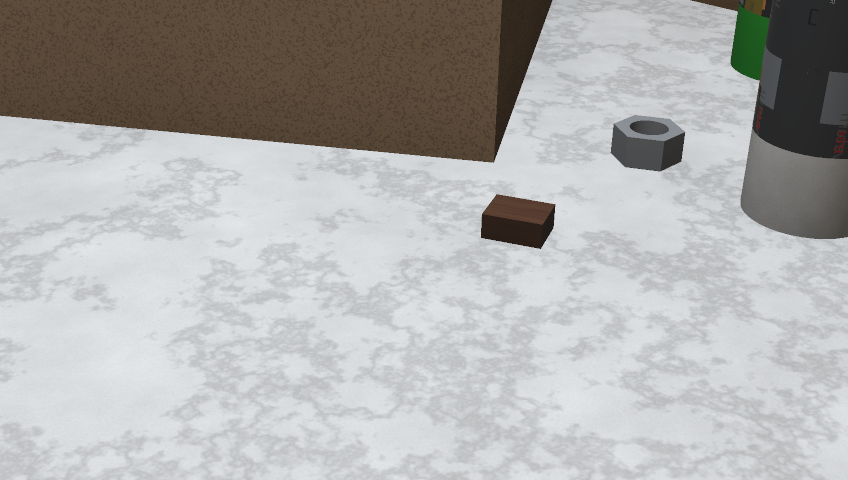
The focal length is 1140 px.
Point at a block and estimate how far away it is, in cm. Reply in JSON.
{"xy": [518, 221], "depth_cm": 50.6}
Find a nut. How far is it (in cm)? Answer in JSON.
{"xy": [647, 143], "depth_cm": 58.0}
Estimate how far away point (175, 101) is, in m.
0.612
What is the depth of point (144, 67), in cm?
60.7
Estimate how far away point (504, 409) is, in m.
0.401
